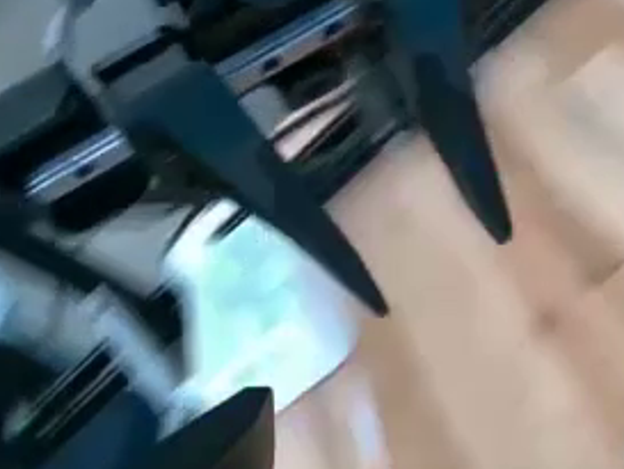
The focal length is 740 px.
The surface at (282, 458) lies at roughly 601mm from the camera.
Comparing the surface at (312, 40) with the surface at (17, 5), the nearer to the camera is the surface at (312, 40).
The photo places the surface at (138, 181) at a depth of 240mm.
